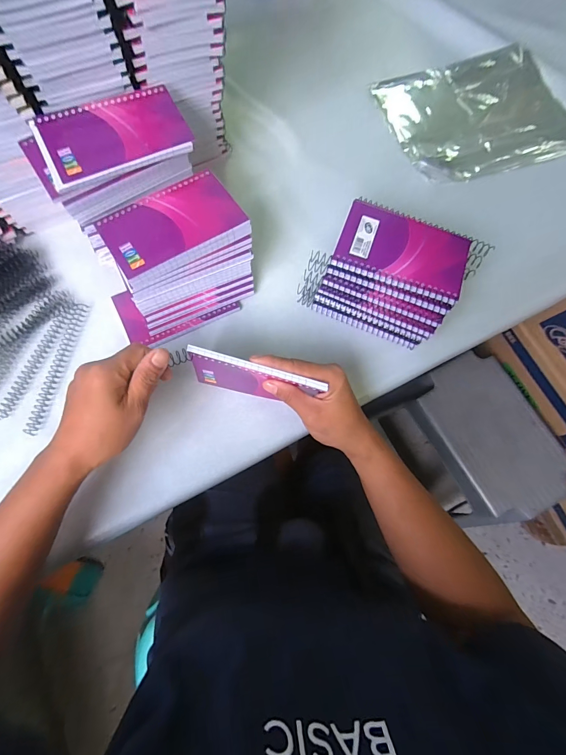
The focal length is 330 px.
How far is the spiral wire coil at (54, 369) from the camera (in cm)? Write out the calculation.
Edge pixels: (77, 306), (34, 435)
Actual size ≈ 15.2 cm
Size in the image = √((77 − 34)² + (435 − 306)²) = 136 px
Distance = focal length × actual size / size in the image = 330 × 15.2 / 136 = 36.9 cm
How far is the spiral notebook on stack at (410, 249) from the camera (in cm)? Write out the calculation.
Edge pixels: (342, 228), (466, 272)
Actual size ≈ 13.6 cm
Size in the image = √((466 − 342)² + (272 − 228)²) = 132 px
Distance = focal length × actual size / size in the image = 330 × 13.6 / 132 = 34.0 cm
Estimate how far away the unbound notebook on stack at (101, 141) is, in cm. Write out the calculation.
Edge pixels: (44, 158), (180, 112)
Actual size ≈ 13.8 cm
Size in the image = √((180 − 44)² + (158 − 112)²) = 144 px
Distance = focal length × actual size / size in the image = 330 × 13.8 / 144 = 31.6 cm
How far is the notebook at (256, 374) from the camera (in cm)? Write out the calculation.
Edge pixels: (186, 352), (327, 391)
Actual size ≈ 14.8 cm
Size in the image = √((327 − 186)² + (391 − 352)²) = 146 px
Distance = focal length × actual size / size in the image = 330 × 14.8 / 146 = 33.5 cm
